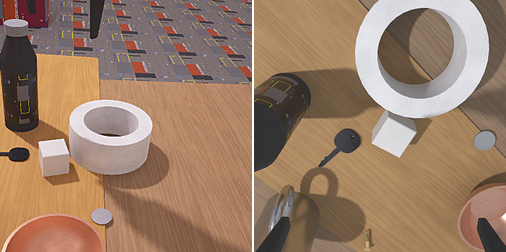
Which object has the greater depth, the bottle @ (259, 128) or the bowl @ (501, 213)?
From the camera's viewpoint, the farther of the bottle @ (259, 128) and the bowl @ (501, 213) is the bowl.
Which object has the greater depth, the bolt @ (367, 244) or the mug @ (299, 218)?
From the camera's viewpoint, the farther of the bolt @ (367, 244) and the mug @ (299, 218) is the bolt.
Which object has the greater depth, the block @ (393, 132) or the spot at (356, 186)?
From the camera's viewpoint, the farther of the block @ (393, 132) and the spot at (356, 186) is the spot at (356, 186).
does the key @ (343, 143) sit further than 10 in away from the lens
Yes
